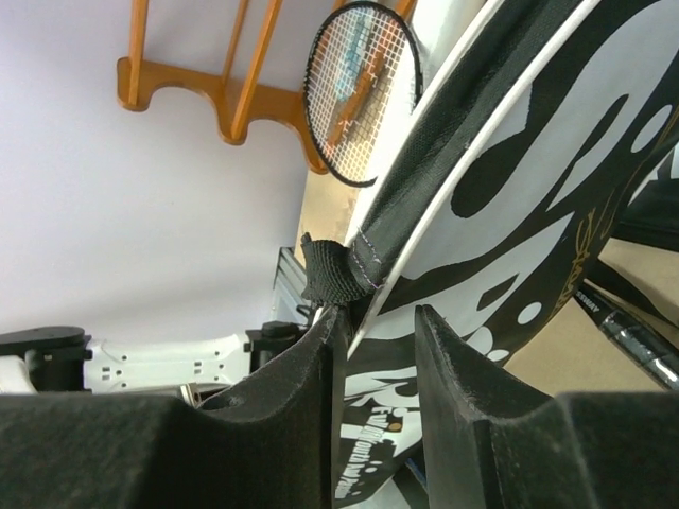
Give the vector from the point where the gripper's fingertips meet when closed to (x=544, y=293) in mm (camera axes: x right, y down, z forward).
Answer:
(109, 5, 115)

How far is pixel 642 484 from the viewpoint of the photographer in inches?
1.11

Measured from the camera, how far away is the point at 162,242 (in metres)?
0.860

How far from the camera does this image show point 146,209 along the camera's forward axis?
82.4 cm

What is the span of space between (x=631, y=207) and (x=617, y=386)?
0.445ft

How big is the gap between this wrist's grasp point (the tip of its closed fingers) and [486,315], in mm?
101

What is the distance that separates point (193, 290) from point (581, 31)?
35.30 inches

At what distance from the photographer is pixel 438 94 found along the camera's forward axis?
11.4 centimetres

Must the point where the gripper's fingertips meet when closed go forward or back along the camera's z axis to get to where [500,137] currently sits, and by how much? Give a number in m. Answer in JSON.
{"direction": "back", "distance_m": 0.034}

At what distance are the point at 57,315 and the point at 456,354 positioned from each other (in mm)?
905

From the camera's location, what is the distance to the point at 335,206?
75.6 cm

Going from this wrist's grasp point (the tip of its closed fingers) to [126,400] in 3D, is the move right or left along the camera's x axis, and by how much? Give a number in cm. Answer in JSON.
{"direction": "left", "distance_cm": 3.0}

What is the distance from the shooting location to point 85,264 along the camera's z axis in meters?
0.822

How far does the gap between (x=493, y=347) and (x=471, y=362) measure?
0.681ft

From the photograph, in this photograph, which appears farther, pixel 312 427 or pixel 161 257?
pixel 161 257

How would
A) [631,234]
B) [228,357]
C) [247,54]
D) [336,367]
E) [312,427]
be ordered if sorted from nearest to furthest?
[312,427] → [336,367] → [631,234] → [228,357] → [247,54]

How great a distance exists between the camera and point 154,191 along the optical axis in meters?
0.816

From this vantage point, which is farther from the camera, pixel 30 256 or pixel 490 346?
pixel 30 256

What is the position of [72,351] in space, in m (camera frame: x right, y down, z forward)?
(-0.309, 0.113, 0.564)

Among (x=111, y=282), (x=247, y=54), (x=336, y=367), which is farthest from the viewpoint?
(x=111, y=282)

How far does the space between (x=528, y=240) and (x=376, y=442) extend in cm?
31.6

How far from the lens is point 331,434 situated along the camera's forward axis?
0.099m

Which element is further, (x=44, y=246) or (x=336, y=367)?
(x=44, y=246)

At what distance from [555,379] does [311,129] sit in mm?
434

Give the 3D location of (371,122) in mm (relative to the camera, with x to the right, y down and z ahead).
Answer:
(37, -148, 520)

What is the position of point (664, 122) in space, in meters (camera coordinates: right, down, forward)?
(0.139, -0.057, 0.183)

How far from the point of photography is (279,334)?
661 mm
